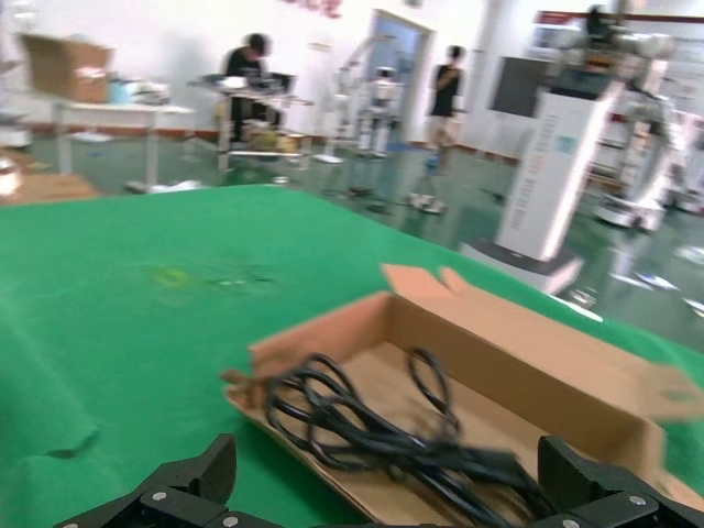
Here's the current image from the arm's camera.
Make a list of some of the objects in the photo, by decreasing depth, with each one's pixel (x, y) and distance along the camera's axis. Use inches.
black monitor screen: [520, 80], 250.8 in
white robot: [381, 99], 232.9 in
white robot pedestal: [622, 212], 195.0 in
white robot: [653, 162], 187.1 in
white table: [281, 102], 177.0 in
brown cardboard box: [76, 70], 92.2 in
white robot pedestal: [545, 196], 91.0 in
white robot: [597, 64], 87.6 in
open cardboard box: [518, 375], 14.7 in
black cable: [315, 404], 11.0 in

